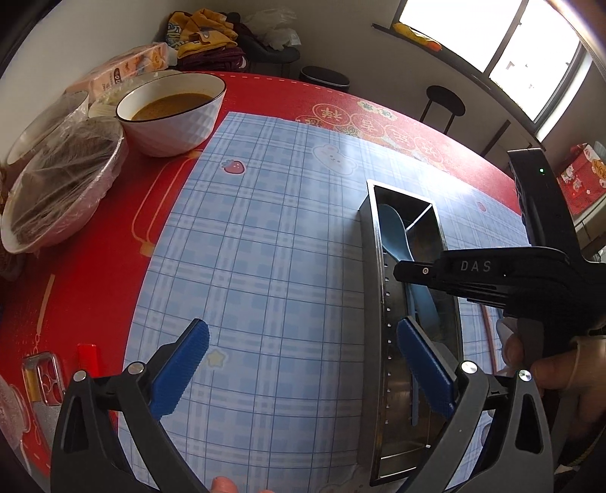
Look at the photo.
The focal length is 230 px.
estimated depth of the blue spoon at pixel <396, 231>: 0.243 m.
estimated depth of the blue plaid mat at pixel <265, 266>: 0.210 m.
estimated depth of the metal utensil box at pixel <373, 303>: 0.190 m.
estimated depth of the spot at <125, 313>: 0.158 m.
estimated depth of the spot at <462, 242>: 0.292 m.
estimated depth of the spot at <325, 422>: 0.154 m.
